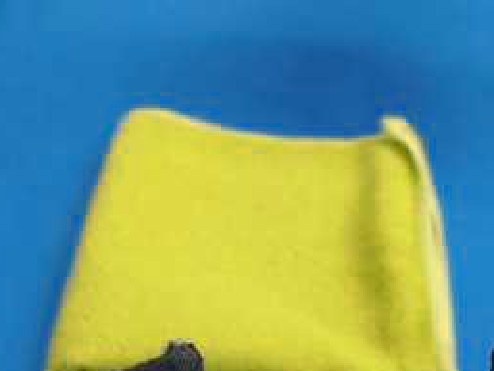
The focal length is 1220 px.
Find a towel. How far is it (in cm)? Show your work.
Location: (291, 256)
Edge pixels: (75, 258), (446, 271)
Size in pixels = sqrt((446 - 75)**2 + (271 - 258)**2) = 371 px
Real size ~ 14.3 cm
Depth = focal length * real size / size in pixels = 1220 * 14.3 / 371 = 47.0 cm
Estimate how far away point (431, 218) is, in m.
0.492
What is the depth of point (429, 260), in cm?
47.1
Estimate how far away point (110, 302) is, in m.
0.453
